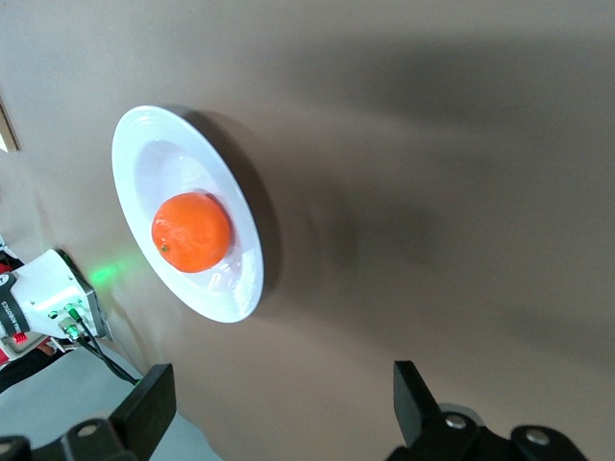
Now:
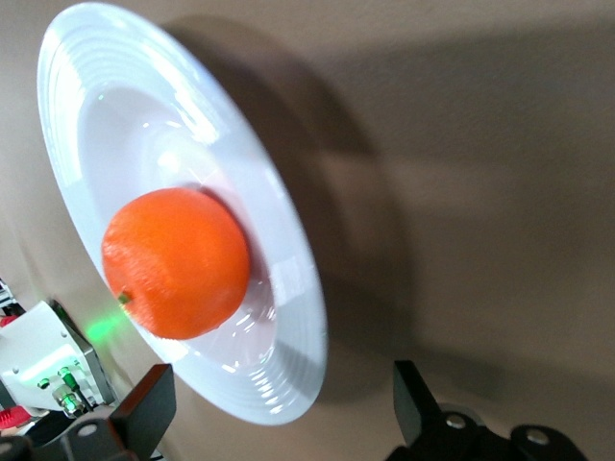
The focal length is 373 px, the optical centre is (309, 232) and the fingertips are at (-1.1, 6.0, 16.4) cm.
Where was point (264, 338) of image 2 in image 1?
[234, 276]
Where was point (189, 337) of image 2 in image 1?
[195, 272]
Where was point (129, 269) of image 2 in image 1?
[169, 234]
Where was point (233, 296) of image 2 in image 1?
[220, 253]
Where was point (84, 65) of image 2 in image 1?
[143, 131]
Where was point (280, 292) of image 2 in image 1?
[244, 253]
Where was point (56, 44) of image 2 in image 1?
[128, 121]
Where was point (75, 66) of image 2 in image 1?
[138, 131]
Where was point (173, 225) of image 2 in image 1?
[193, 214]
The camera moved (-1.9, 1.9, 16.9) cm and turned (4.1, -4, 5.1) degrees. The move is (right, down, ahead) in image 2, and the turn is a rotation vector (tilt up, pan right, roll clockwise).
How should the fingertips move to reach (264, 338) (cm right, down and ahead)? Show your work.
Same point in image 1: (234, 276)
Lens distortion: small
Corrected for the turn = (234, 276) rotated by (-4.1, 4, -5.1) degrees = (265, 308)
Parallax in y = 308 - 338 = -30 px
Pixels from centre = 308 - 232 = 76 px
Depth = (focal length * move down - pixels from centre * move ahead) / parallax = (373 * 1.9 - 76 * 16.9) / (-30) = (708.7 - 1284.4) / (-30) = -575.7 / (-30) = 19.2 cm
Right of the camera = (x - centre x) * depth / focal length = (264 - 309) * 19.2 / 373 = -2.3 cm
Down from the camera = (y - centre y) * depth / focal length = (338 - 232) * 19.2 / 373 = 5.5 cm
From the fingertips = (right, down, depth) - fingertips = (-2.3, 5.5, 19.2) - (-1.1, 6.0, 16.4) = (-1.2, -0.5, 2.8) cm
Between the fingers? no
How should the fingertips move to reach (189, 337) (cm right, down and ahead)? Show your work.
Same point in image 1: (195, 272)
Lens distortion: small
Corrected for the turn = (195, 272) rotated by (-4.1, 4, -5.1) degrees = (227, 307)
Parallax in x = 227 - 189 = 38 px
Pixels from centre = 227 - 309 = -82 px
Depth = (focal length * move right - pixels from centre * move ahead) / parallax = (373 * (-1.9) - (-82) * 16.9) / 38 = (-708.7 - (-1385.8)) / 38 = 677.1 / 38 = 17.8 cm
Right of the camera = (x - centre x) * depth / focal length = (189 - 309) * 17.8 / 373 = -5.7 cm
Down from the camera = (y - centre y) * depth / focal length = (337 - 232) * 17.8 / 373 = 5.0 cm
From the fingertips = (right, down, depth) - fingertips = (-5.7, 5.0, 17.8) - (-1.1, 6.0, 16.4) = (-4.6, -1.0, 1.4) cm
Between the fingers? no
